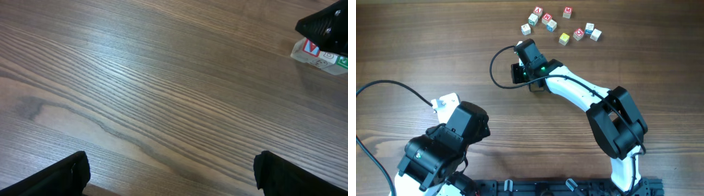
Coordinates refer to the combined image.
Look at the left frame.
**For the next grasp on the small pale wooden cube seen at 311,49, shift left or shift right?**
Pretty sure it's right.

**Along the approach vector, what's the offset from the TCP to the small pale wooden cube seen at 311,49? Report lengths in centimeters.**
That'd be 23.7 centimeters.

